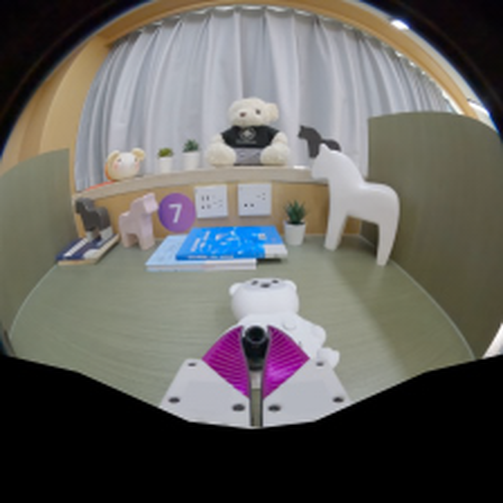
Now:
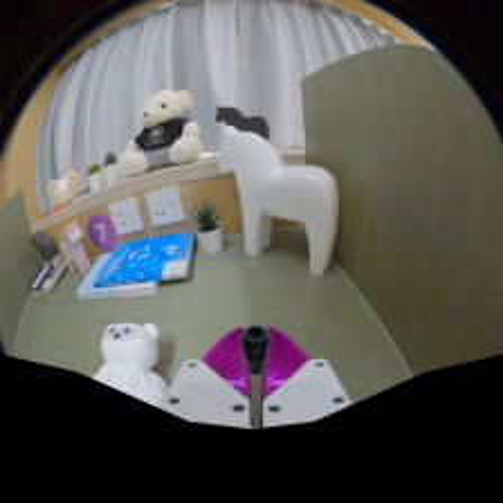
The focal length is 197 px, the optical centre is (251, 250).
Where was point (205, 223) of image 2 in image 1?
[296, 217]
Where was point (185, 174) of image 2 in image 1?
[278, 174]
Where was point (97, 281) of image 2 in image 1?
[181, 254]
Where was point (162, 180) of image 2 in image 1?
[257, 176]
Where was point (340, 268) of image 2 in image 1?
[394, 262]
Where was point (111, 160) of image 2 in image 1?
[193, 147]
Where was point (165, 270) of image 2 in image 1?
[266, 250]
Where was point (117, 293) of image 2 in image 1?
[210, 266]
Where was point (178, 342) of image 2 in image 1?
hidden
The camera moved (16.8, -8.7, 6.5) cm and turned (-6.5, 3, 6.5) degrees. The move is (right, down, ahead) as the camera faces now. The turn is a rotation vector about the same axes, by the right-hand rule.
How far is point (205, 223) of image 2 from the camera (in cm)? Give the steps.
In image 1: (296, 217)
Lens distortion: small
With the camera's turn undone = (296, 217) rotated by (6.5, -3, -6.5) degrees = (281, 190)
Parallax in x = 281 - 205 = 76 px
Pixels from centre = 281 - 251 = 30 px
Depth = (focal length * move right - pixels from centre * move ahead) / parallax = (197 * 16.8 - 30 * 6.5) / 76 = (3309.6 - 195) / 76 = 3114.6 / 76 = 41.0 cm
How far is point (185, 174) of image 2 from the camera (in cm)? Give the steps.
In image 1: (278, 174)
Lens distortion: too large to triangulate
Depth by eye: about 39.9 cm
